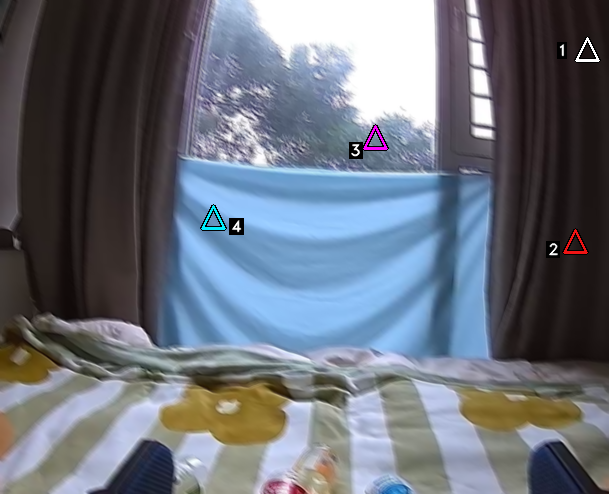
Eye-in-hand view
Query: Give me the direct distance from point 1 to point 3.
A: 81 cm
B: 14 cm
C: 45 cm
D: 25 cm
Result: A
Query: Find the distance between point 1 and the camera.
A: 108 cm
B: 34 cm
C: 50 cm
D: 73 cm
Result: A
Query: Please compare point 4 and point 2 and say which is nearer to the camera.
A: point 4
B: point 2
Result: B
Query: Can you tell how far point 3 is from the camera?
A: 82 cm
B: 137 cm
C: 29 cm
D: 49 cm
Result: B
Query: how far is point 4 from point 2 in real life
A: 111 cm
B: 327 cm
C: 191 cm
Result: A
